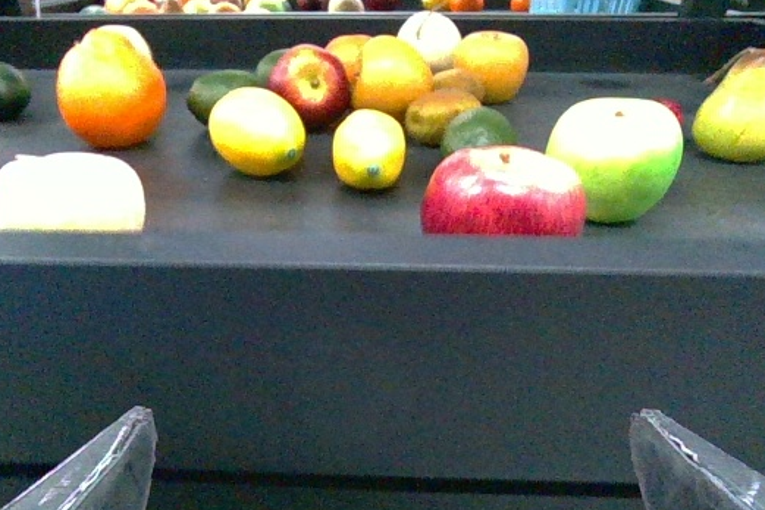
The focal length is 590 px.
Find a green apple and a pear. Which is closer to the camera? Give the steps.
Green apple: at (615, 159), depth ≈ 34.9 cm
Pear: at (751, 108), depth ≈ 47.4 cm
Compare the depths: 34.9 < 47.4
Closer to the camera: green apple
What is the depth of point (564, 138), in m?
0.373
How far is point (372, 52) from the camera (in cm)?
55.6
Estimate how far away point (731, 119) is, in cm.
47.9
